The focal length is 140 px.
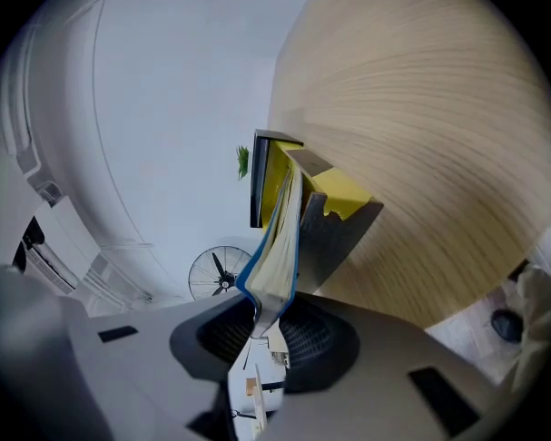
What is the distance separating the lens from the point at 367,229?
9.1 centimetres

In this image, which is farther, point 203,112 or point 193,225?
point 193,225

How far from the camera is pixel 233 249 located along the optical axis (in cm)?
129.6

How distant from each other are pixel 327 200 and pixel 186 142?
3.353 ft

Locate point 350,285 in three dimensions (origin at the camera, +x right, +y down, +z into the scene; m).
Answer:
(0.065, 0.055, 0.104)

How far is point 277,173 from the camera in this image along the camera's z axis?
10.41 inches

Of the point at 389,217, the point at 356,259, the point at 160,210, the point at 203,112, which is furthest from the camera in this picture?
the point at 160,210

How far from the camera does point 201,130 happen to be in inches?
27.68

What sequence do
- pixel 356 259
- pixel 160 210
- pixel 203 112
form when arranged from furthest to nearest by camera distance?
pixel 160 210, pixel 203 112, pixel 356 259

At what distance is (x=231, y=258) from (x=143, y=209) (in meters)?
0.988

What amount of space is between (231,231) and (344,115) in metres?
1.297

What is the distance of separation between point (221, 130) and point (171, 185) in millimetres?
586

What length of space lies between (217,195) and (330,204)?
1075mm

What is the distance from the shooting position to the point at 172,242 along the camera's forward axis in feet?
4.213

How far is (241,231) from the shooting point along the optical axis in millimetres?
1310

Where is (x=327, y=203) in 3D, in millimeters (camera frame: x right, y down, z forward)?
(34, -11, 86)

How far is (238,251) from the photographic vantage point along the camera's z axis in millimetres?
1310

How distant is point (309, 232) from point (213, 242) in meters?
1.445

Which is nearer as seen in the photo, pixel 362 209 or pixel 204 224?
pixel 362 209

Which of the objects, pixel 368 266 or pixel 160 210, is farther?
pixel 160 210

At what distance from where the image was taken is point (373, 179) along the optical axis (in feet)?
0.283

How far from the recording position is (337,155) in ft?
0.421

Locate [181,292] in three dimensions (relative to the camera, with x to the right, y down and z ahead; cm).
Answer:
(-181.9, 140.3, 213.7)
